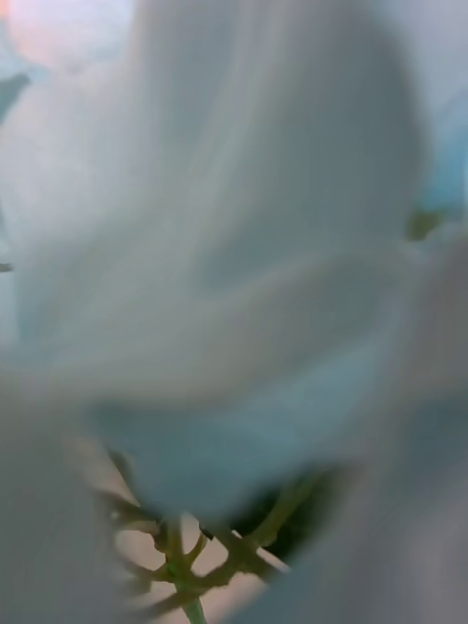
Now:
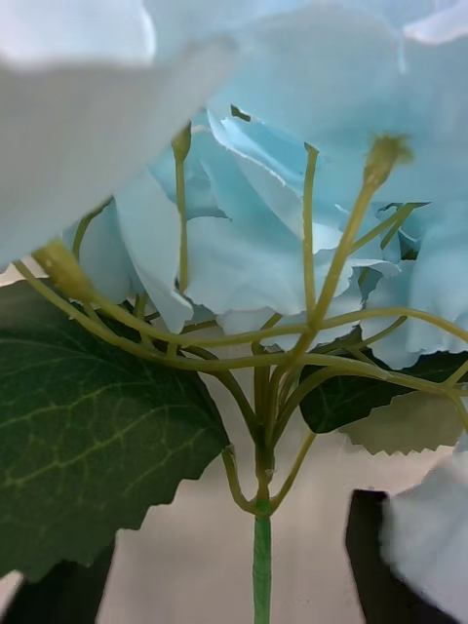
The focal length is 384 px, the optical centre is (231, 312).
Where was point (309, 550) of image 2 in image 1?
out of view
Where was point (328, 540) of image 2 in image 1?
out of view
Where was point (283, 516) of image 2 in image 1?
out of view
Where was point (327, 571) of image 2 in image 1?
out of view
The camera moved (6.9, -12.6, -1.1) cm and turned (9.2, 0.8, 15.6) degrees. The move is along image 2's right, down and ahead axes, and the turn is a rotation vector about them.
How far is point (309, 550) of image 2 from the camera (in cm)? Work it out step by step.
In image 1: out of view, so can't triangulate
Depth by eye: about 13.5 cm
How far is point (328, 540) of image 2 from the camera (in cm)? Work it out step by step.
In image 1: out of view, so can't triangulate
Depth by eye: about 13.6 cm
